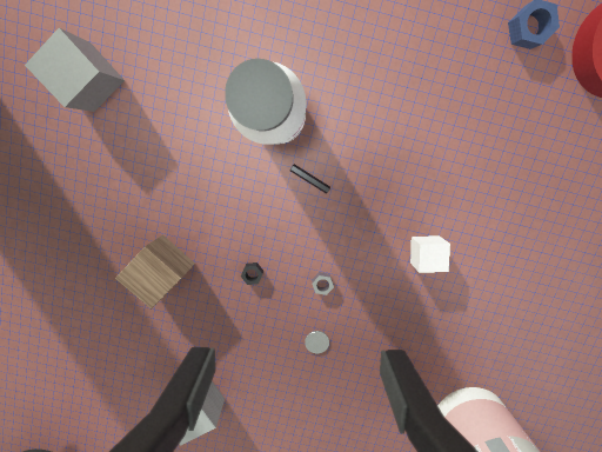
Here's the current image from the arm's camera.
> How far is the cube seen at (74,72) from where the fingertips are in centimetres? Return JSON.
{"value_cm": 23}
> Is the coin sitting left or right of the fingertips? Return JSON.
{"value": "right"}
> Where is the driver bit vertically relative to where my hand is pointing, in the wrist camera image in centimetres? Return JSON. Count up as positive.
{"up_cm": 5}
